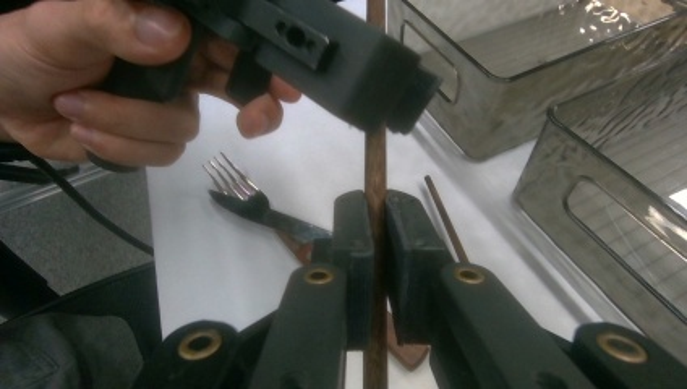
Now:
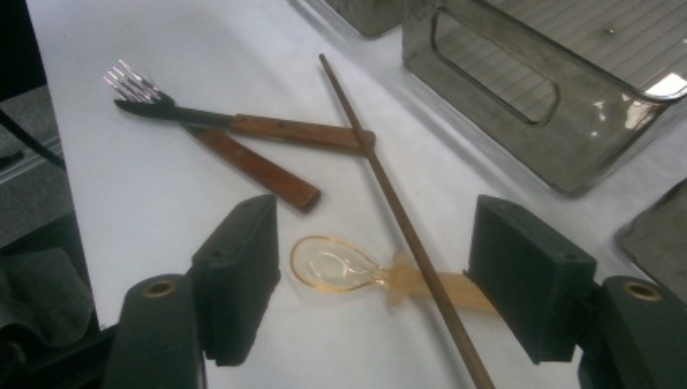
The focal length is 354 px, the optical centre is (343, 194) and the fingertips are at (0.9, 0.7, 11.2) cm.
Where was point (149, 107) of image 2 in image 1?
[244, 205]
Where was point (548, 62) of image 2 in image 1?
out of view
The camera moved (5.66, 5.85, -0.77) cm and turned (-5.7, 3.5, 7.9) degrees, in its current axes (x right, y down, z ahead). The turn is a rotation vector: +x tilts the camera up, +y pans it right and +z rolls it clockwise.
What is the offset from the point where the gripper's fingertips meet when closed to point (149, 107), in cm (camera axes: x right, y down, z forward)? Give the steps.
Match in image 1: (244, 205)
Lens distortion: small
With the camera's turn undone = (244, 205) rotated by (5.7, -3.5, -7.9) degrees = (220, 185)
Parallax in y = 185 − 107 = 78 px
Pixels from centre = 185 − 194 = -9 px
Depth = (focal length × move down − pixels from centre × move ahead) ÷ parallax = (354 × 5.85 − (-9) × (-0.77)) ÷ 78 = (2070.9 − 6.93) ÷ 78 = 2063.97 ÷ 78 = 26.5 cm
Right of the camera ≈ -14.7 cm
Down from the camera ≈ -6.6 cm
Offset = (right, down, depth) − fingertips = (-14.7, -6.6, 26.5) − (0.9, 0.7, 11.2) = (-15.6, -7.3, 15.3) cm
Would the fingertips close on that exact spot? no
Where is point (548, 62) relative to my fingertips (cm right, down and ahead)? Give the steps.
Match in image 1: out of view, so can't triangulate
Depth by eye ≈ 15.2 cm
Right of the camera ≈ 8.9 cm
Down from the camera ≈ -5.8 cm
Offset = (right, down, depth) − fingertips = (8.9, -5.8, 15.2) − (0.9, 0.7, 11.2) = (8.0, -6.5, 4.0) cm
Would the fingertips close on that exact spot? no
